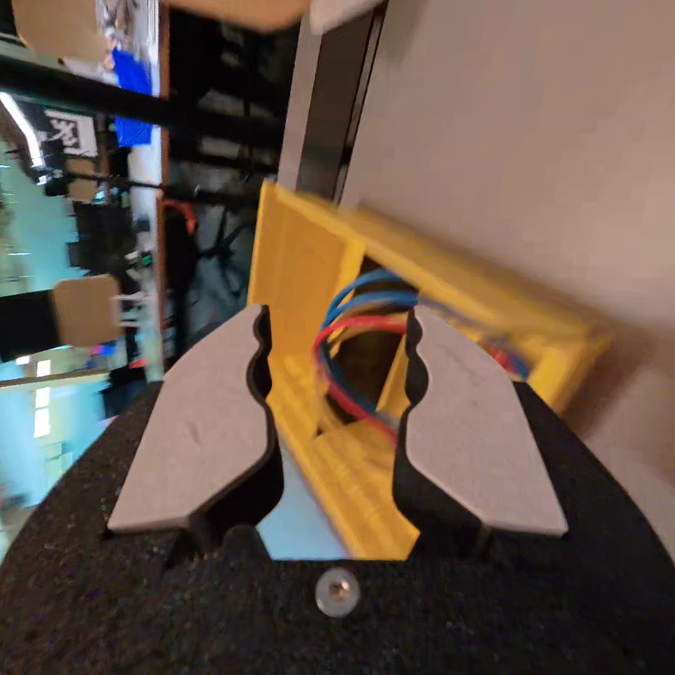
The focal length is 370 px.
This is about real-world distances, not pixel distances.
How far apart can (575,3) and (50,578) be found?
13.04 inches

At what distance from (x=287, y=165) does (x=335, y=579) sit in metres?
0.551

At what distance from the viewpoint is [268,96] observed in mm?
1891

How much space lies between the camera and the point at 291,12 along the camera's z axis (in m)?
0.274

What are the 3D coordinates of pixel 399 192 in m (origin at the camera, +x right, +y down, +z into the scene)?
(0.058, -0.135, 0.343)

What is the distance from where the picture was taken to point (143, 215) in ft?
5.117

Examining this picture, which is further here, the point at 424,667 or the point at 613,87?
the point at 613,87

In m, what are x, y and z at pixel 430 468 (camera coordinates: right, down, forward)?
(0.018, 0.025, 0.069)

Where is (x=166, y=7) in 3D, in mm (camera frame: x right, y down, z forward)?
(-531, -1028, 1158)

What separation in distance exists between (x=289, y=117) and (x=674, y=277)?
48.1 cm

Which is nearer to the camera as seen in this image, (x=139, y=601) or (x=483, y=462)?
(x=139, y=601)

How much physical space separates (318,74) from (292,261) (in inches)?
9.19

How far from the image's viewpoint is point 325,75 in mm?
427

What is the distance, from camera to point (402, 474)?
7.4 cm

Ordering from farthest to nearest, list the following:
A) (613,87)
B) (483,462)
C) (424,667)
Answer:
1. (613,87)
2. (483,462)
3. (424,667)

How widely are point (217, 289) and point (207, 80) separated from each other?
1933 millimetres

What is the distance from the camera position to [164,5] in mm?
1151

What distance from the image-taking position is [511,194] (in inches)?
9.99

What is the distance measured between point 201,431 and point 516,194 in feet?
0.846

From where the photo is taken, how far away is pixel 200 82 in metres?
1.505

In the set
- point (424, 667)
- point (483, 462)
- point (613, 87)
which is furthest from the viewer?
point (613, 87)

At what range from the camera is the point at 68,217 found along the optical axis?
4.394 metres
